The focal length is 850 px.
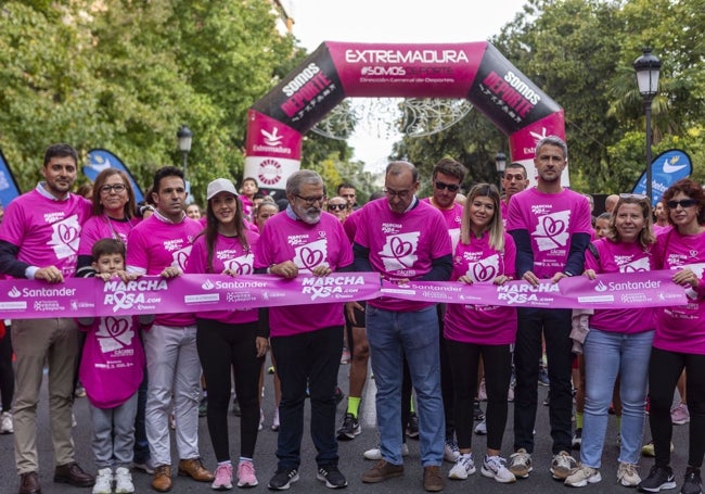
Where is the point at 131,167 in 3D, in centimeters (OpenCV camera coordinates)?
(-611, -219, 2362)

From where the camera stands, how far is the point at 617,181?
117 feet

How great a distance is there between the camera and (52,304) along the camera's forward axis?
227 inches

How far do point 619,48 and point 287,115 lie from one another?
958 inches

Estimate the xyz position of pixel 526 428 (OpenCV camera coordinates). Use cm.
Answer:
(124, 130, 610)

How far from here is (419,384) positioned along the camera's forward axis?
5953mm

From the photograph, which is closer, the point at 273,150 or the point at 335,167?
the point at 273,150

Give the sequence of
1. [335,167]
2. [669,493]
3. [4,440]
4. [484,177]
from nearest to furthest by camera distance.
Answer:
[669,493], [4,440], [484,177], [335,167]

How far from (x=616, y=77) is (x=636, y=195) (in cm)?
2983

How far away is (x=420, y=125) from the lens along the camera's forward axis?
1781 cm

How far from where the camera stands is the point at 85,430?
25.2ft

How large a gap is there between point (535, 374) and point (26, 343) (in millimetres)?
3546

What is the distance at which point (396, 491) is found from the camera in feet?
18.8

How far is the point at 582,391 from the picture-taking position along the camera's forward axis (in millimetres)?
7082

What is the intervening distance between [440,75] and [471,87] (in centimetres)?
63

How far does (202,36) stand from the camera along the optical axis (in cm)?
3036

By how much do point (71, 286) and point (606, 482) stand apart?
12.8 feet

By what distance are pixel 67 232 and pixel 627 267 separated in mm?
3911

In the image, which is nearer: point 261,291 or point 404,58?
point 261,291

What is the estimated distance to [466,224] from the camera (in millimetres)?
6133

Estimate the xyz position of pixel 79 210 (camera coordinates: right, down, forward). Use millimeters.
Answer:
(-1943, -263, 6078)

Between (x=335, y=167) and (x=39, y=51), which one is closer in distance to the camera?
(x=39, y=51)

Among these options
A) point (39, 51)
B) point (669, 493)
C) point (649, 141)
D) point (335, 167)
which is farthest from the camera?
point (335, 167)
